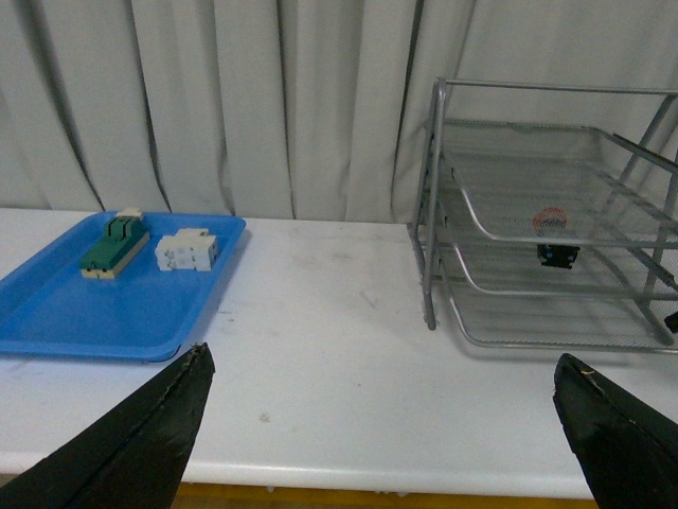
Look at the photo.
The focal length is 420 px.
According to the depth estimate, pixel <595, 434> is 8.4 cm from the camera.
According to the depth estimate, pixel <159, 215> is 70.4 cm from the camera.
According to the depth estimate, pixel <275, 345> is 47.9 cm from the camera.
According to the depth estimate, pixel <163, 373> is 8.6 cm from the camera.
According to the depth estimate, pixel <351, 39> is 58.0 cm from the camera.
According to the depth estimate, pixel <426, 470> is 35.1 cm from the camera.
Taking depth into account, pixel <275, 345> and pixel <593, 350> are 35.8 cm apart.
